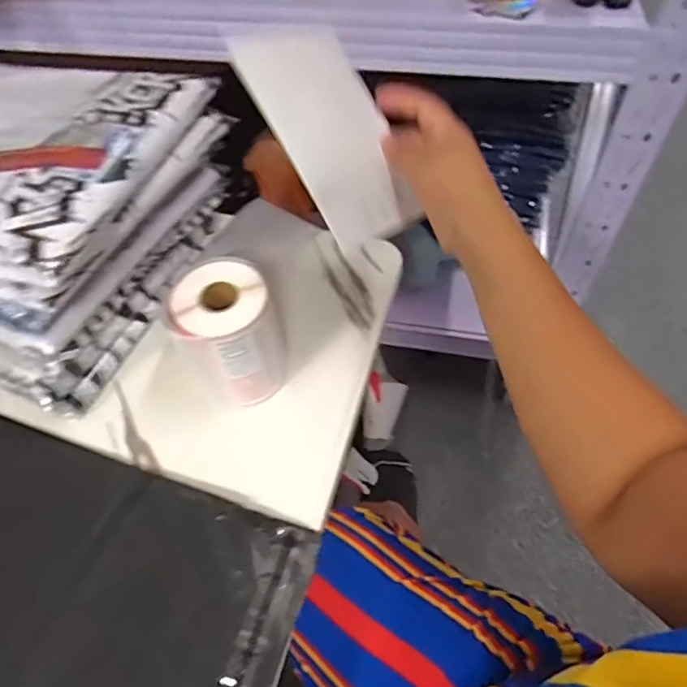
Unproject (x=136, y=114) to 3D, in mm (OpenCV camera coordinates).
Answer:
(-148, -164, 378)

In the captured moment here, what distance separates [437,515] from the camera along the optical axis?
87.6cm

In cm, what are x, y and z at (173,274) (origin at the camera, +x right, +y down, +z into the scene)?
(-15.4, -6.3, 47.7)

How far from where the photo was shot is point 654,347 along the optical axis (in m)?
1.01

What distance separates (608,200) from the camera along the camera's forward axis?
587 millimetres

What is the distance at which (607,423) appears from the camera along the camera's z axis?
1.068ft

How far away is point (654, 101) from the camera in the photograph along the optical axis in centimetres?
48.5

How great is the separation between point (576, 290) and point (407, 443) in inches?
15.38

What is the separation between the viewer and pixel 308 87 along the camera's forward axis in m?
0.34

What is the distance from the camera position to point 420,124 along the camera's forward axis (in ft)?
1.22

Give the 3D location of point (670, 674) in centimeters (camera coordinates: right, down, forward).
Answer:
(12.1, 12.2, 19.5)

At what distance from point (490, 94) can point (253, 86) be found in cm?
58.2

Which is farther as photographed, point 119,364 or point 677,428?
point 119,364

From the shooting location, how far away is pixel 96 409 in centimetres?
43.8

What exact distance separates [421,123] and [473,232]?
89mm

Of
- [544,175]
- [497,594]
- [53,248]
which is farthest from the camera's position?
[544,175]

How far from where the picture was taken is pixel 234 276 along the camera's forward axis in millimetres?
376

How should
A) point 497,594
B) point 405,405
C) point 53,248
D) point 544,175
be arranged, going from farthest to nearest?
point 405,405 > point 544,175 > point 497,594 > point 53,248

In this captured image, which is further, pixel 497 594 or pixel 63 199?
pixel 497 594

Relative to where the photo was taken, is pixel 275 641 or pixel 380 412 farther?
pixel 380 412

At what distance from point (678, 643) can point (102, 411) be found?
1.338ft

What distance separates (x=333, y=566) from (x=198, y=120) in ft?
1.26

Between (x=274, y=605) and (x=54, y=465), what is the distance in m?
0.21
